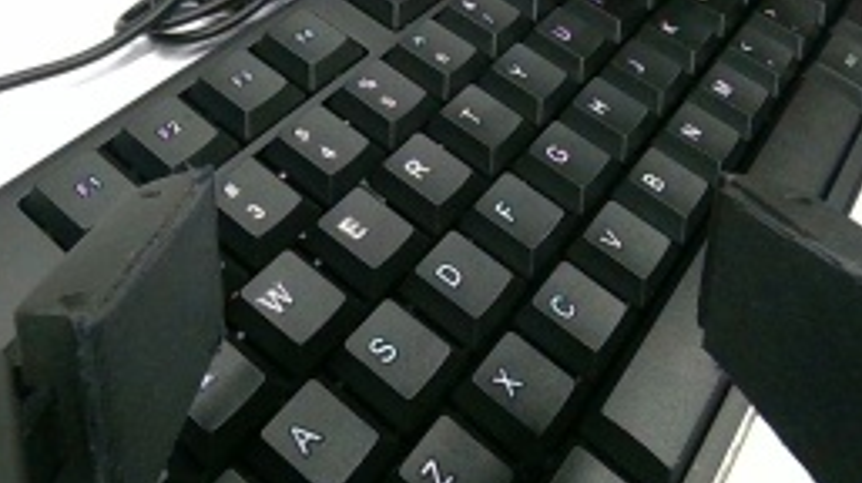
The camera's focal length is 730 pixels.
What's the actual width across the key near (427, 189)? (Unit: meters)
0.016 metres
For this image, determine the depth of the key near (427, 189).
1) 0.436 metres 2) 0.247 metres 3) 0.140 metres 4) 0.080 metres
3) 0.140 metres
